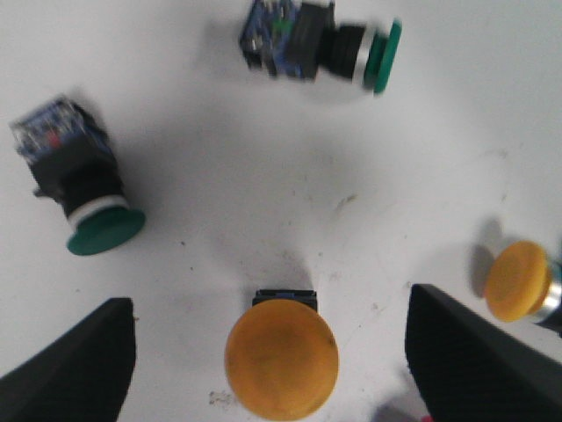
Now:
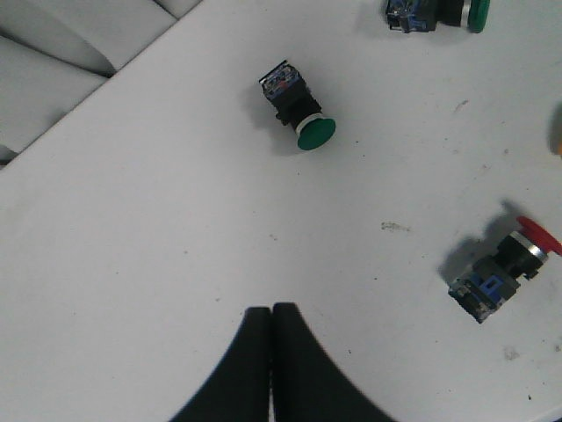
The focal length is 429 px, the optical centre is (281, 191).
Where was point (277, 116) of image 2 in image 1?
[40, 192]
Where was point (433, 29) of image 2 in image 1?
[312, 77]
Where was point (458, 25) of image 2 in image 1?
[350, 78]
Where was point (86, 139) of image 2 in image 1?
out of view
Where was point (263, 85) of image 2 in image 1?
[20, 135]
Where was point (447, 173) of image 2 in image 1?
[319, 312]
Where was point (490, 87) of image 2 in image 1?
[389, 179]
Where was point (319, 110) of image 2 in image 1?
[118, 189]
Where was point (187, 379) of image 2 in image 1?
out of view
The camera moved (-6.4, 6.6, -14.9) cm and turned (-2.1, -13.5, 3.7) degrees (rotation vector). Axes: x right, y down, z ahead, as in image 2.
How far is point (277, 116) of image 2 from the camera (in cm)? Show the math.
In image 1: (40, 192)
Lens distortion: small
With the camera's turn undone = (40, 192) rotated by (2.1, 13.5, -3.7) degrees = (159, 188)
Shift in x = 159 - 277 = -118 px
Pixels from centre = 159 - 281 = -122 px
Depth = (focal length · move right - pixels from centre · move ahead) / shift = (429 · (-6.4) - (-122) · (-14.9)) / (-118) = (-2745.6 - 1817.8) / (-118) = -4563.4 / (-118) = 38.7 cm
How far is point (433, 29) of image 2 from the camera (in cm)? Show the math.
In image 1: (312, 77)
Lens distortion: small
With the camera's turn undone = (312, 77) rotated by (2.1, 13.5, -3.7) degrees = (410, 49)
Shift in x = 410 - 433 = -23 px
Pixels from centre = 410 - 281 = 129 px
Depth = (focal length · move right - pixels from centre · move ahead) / shift = (429 · (-6.4) - 129 · (-14.9)) / (-23) = (-2745.6 - (-1922.1)) / (-23) = -823.5 / (-23) = 35.8 cm
